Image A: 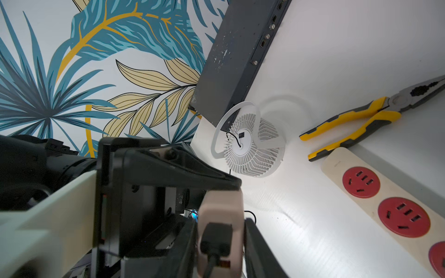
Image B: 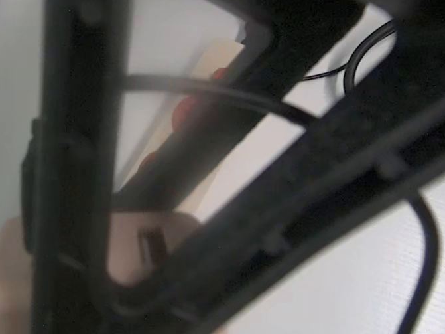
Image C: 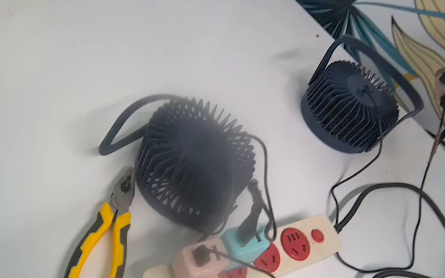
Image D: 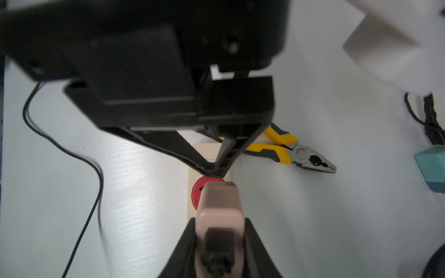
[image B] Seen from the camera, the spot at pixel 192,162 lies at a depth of 0.10 meters.
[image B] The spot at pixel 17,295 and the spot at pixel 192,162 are 0.04 meters apart.
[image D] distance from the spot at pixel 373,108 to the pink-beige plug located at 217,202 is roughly 0.26 meters
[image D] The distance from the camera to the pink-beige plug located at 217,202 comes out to 0.09 meters.
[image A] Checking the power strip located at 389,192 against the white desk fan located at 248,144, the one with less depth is the power strip.
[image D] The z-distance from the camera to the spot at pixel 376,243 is 0.18 meters.
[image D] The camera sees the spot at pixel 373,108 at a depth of 0.21 meters.
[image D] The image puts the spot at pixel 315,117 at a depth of 0.20 meters.
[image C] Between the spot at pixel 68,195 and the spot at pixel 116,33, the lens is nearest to the spot at pixel 68,195.
